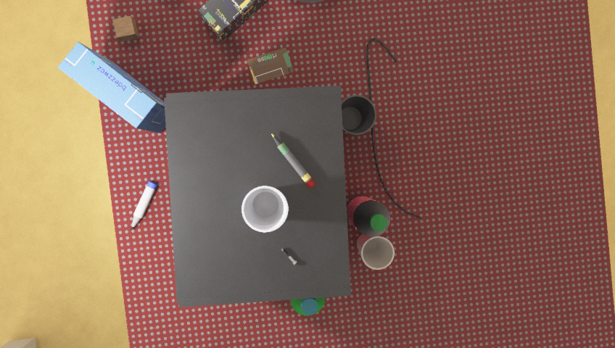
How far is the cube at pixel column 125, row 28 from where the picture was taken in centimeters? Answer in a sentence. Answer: The distance from the camera to the cube at pixel column 125, row 28 is 103.6 centimeters.
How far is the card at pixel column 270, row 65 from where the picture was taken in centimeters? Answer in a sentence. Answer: The distance from the camera to the card at pixel column 270, row 65 is 109.3 centimeters.
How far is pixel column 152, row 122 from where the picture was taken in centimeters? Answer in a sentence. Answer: The distance from the camera to pixel column 152, row 122 is 96.0 centimeters.
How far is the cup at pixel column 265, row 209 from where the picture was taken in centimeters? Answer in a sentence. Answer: The distance from the camera to the cup at pixel column 265, row 209 is 83.0 centimeters.
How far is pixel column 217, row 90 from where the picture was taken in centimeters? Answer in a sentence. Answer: The distance from the camera to pixel column 217, row 90 is 108.8 centimeters.
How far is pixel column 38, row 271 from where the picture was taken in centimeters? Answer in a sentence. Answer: The distance from the camera to pixel column 38, row 271 is 181.5 centimeters.
